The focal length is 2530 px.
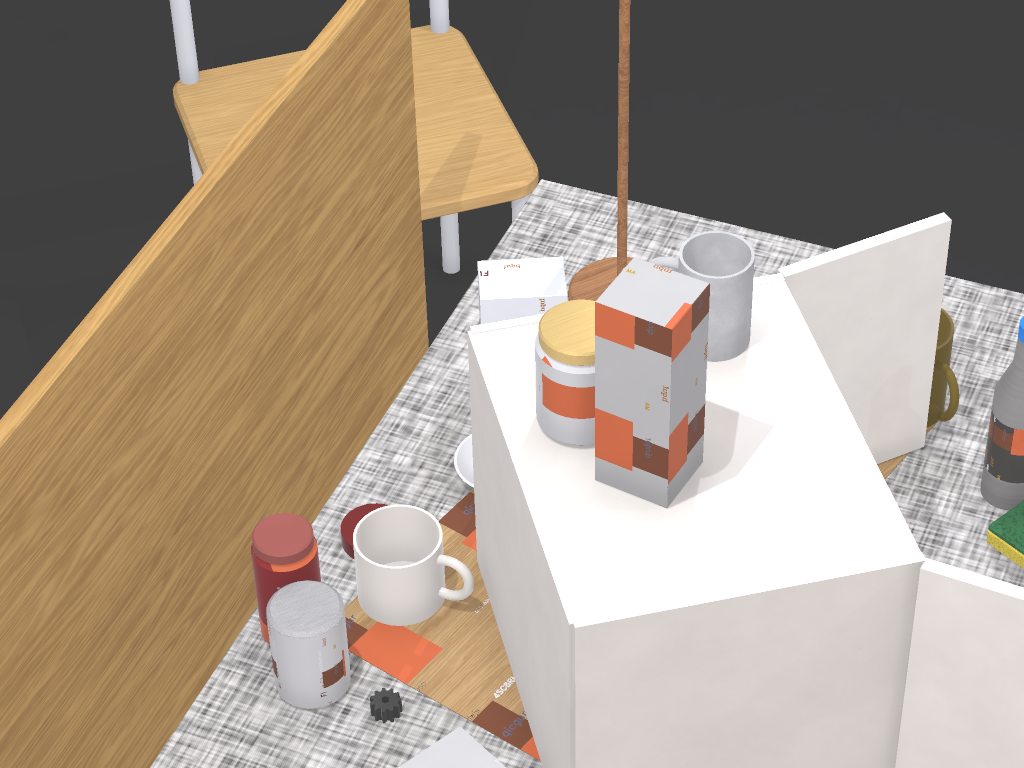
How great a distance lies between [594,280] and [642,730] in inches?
31.87

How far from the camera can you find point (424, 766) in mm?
2370

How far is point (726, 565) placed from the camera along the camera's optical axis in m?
2.147

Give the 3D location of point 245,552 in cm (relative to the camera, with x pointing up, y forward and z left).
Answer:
(-19.6, 293.4, 30.9)

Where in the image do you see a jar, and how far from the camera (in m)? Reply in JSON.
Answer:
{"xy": [566, 372], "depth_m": 2.197}

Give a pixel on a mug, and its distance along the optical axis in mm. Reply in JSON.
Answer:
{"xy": [403, 565], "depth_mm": 2581}

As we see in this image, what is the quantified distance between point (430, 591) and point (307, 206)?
553 mm

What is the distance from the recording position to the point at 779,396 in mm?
2303

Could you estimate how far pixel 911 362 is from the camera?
259.9cm

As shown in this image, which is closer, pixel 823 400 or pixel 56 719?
pixel 823 400

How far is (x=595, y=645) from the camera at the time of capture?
211.7 centimetres

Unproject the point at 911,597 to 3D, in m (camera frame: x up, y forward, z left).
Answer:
(-0.184, 2.173, -0.344)

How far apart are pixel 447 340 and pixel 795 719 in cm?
76.6

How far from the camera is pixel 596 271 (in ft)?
9.544

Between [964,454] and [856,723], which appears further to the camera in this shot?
[964,454]

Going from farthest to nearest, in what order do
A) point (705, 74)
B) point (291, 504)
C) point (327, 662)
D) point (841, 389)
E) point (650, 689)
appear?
point (705, 74)
point (291, 504)
point (841, 389)
point (327, 662)
point (650, 689)

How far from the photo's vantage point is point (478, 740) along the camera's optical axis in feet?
7.920

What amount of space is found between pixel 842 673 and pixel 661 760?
178mm

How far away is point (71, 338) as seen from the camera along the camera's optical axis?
2.438 metres
